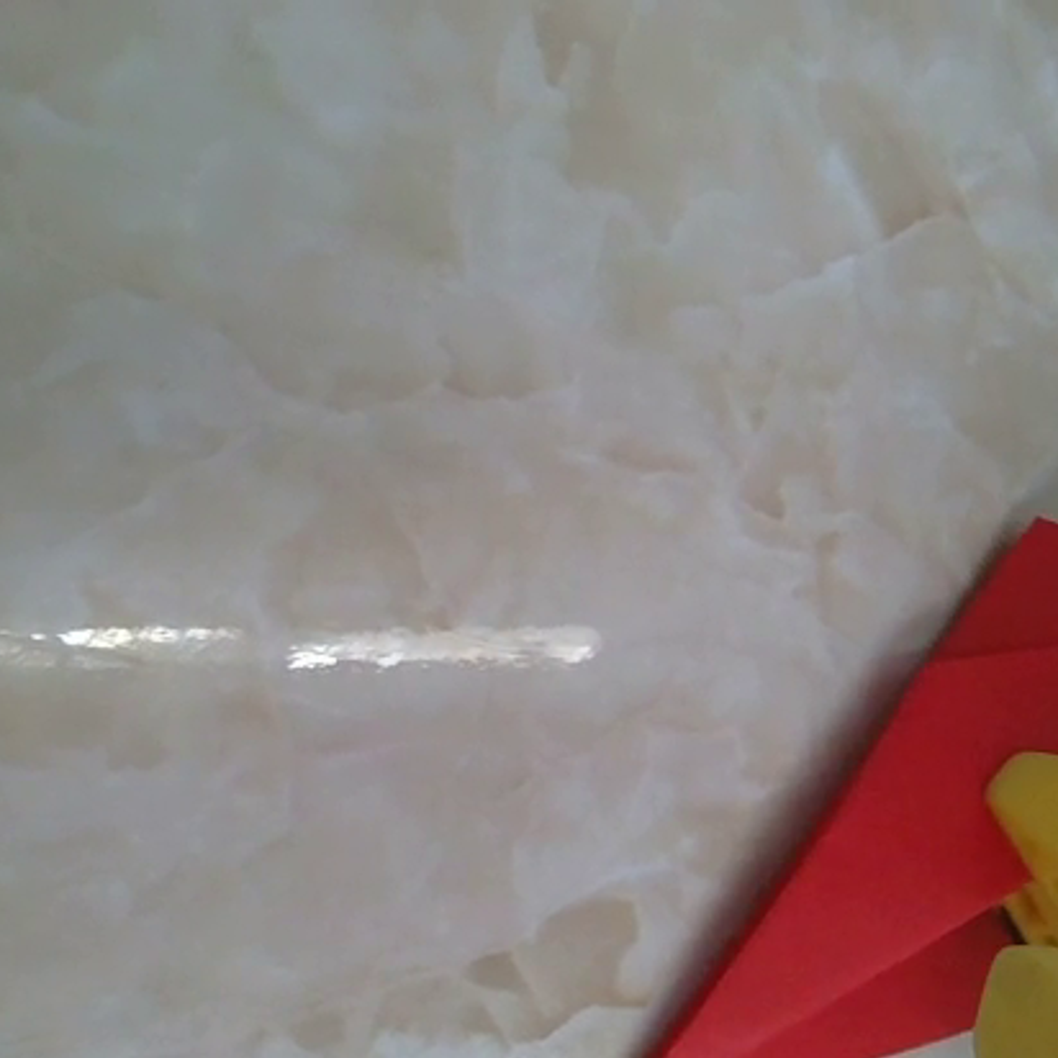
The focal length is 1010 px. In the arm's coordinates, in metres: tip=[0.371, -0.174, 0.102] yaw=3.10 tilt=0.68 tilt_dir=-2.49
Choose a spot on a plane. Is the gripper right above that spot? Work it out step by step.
Plane: at (928, 851)
Spot straight below the gripper: (201, 811)
Offset right in the image ~ 0.153 m
Offset up in the image ~ -0.020 m
Image right, in the arm's axes = (cos(yaw), sin(yaw)) = (cos(3.10), sin(3.10)) = (-0.999, 0.042)
Image up, in the arm's axes = (-sin(yaw), cos(yaw)) = (-0.042, -0.999)
Move = offset right * image right + offset up * image up = 0.153 * (-0.999, 0.042) + (-0.020) * (-0.042, -0.999) = (-0.152, 0.026) m
Goal = tip + move = (0.371, -0.174) + (-0.152, 0.026) = (0.219, -0.148) m
Length of the move = sqrt((-0.152)**2 + 0.026**2) = 0.154 m
Lined up (within 0.02 m)? 0.154 >= 0.02, so no
